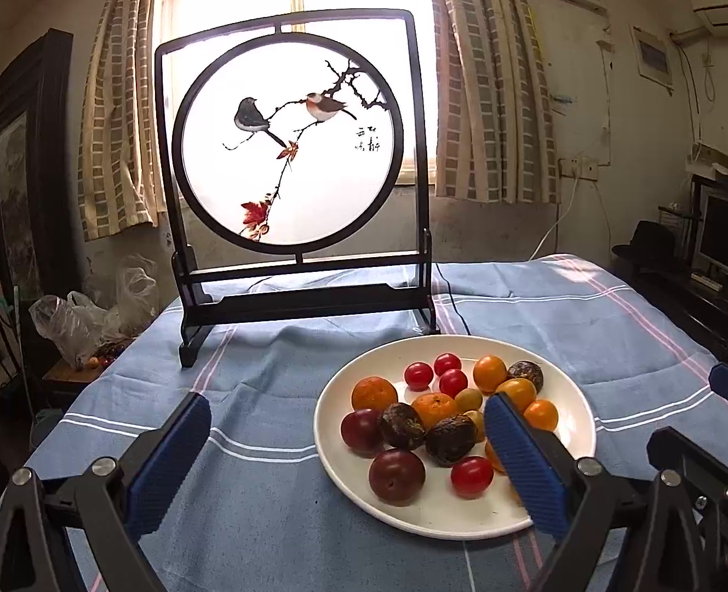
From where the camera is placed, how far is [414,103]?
37.5 cm

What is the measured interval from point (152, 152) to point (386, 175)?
103.8 centimetres

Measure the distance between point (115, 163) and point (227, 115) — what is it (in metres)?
0.856

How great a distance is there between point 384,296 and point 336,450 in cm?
26.1

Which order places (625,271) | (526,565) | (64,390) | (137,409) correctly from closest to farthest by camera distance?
1. (526,565)
2. (137,409)
3. (64,390)
4. (625,271)

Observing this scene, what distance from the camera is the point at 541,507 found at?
0.211ft

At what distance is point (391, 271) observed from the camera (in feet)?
2.139

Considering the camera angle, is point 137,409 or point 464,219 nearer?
point 137,409

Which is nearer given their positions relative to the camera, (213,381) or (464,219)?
(213,381)

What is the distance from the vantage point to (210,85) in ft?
1.104

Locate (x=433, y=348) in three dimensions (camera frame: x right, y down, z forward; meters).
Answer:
(0.081, 0.061, 0.384)

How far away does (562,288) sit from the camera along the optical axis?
1.873 feet

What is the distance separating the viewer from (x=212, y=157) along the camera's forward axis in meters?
0.374

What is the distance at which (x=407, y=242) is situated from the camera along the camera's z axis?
1.161 meters

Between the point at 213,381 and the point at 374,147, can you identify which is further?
the point at 374,147

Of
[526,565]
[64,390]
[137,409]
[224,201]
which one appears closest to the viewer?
[526,565]

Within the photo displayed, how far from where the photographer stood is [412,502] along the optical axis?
0.218 metres

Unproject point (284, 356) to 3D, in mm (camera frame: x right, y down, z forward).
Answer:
(-102, 78, 419)

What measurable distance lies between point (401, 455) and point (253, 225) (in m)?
0.335

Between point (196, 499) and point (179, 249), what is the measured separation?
0.336 m

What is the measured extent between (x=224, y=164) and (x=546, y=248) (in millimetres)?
1124

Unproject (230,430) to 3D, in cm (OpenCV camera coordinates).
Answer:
(-12.9, 13.1, 29.2)

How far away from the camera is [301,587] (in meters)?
0.157
